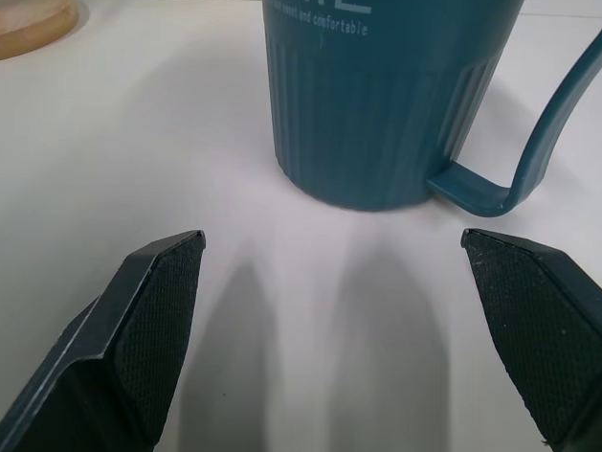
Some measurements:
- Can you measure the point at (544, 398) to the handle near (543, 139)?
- 68 millimeters.
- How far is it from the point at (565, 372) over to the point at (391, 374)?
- 47 millimeters.
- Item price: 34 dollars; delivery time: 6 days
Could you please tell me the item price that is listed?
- 34 dollars
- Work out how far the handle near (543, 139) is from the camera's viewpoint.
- 101 millimeters.
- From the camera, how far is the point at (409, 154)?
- 119 millimeters.
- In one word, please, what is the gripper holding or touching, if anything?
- Nothing
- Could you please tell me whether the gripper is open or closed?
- The gripper is open.
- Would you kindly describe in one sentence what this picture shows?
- A dark teal mug with a handle stands on a white surface in front of two black gripper fingers, with part of a round wooden object at the upper left.
